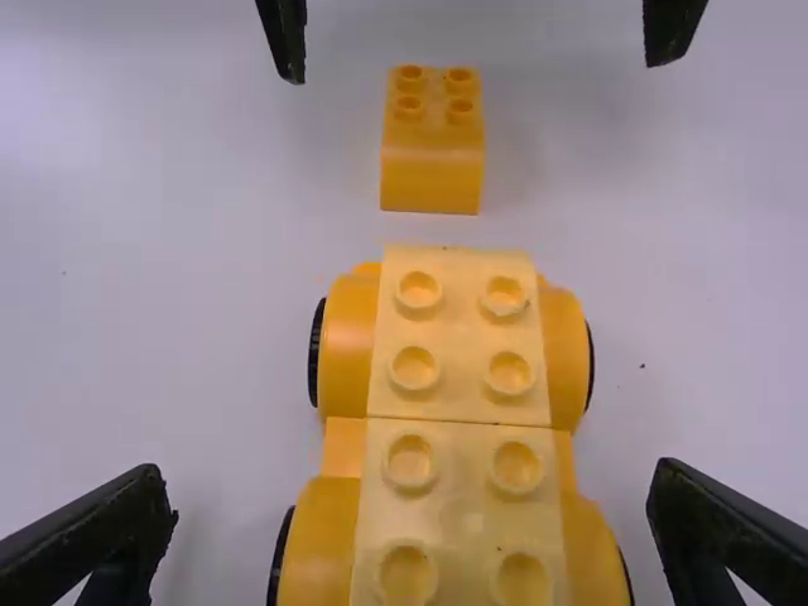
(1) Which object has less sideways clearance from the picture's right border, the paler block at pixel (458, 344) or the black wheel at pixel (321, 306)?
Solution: the paler block
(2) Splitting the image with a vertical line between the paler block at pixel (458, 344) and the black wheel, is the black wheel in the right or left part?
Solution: left
